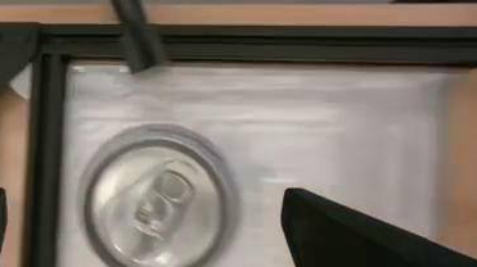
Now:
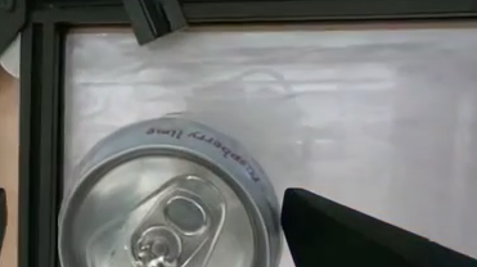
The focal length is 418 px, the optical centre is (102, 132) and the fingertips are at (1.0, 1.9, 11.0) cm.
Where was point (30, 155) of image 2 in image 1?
[34, 165]
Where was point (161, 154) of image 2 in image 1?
[155, 149]
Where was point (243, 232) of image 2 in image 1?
[215, 201]
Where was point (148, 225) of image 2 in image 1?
[147, 195]
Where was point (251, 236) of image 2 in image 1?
[219, 207]
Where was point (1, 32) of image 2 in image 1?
[14, 60]
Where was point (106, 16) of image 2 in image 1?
[103, 50]
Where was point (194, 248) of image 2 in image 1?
[181, 211]
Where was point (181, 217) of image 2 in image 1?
[171, 190]
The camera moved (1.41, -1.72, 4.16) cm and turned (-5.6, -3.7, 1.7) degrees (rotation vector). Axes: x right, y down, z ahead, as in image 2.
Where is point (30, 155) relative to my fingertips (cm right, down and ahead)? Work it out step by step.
Same point in image 1: (34, 165)
Lens distortion: small
With the camera's turn undone = (34, 165) rotated by (5.6, 3.7, -1.7) degrees = (62, 126)
Parallax in x = 62 - 30 = 32 px
Pixels from centre = 62 - 102 = -40 px
Depth = (focal length × move right - pixels from centre × move ahead) / parallax = (418 × 1.41 - (-40) × 4.16) / 32 = (589.38 - (-166.4)) / 32 = 755.78 / 32 = 23.6 cm
Right of the camera = (x - centre x) × depth / focal length = (30 - 102) × 23.6 / 418 = -4.1 cm
Down from the camera = (y - centre y) × depth / focal length = (155 - 132) × 23.6 / 418 = 1.3 cm
Offset = (right, down, depth) - fingertips = (-4.1, 1.3, 23.6) - (1.0, 1.9, 11.0) = (-5.1, -0.6, 12.6) cm
Between the fingers? no
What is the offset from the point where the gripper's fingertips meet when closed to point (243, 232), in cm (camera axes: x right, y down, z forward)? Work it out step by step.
Same point in image 1: (215, 201)
Lens distortion: small
With the camera's turn undone = (215, 201) rotated by (5.6, 3.7, -1.7) degrees = (245, 157)
Parallax in y = 157 - 232 = -75 px
Pixels from centre = 157 - 132 = 25 px
Depth = (focal length × move down - pixels from centre × move ahead) / parallax = (418 × (-1.72) - 25 × 4.16) / (-75) = (-718.96 - 104) / (-75) = -822.96 / (-75) = 11.0 cm
Right of the camera = (x - centre x) × depth / focal length = (243 - 102) × 11.0 / 418 = 3.7 cm
Down from the camera = (y - centre y) × depth / focal length = (232 - 132) × 11.0 / 418 = 2.6 cm
Offset = (right, down, depth) - fingertips = (3.7, 2.6, 11.0) - (1.0, 1.9, 11.0) = (2.7, 0.7, 0.0) cm
Between the fingers? maybe
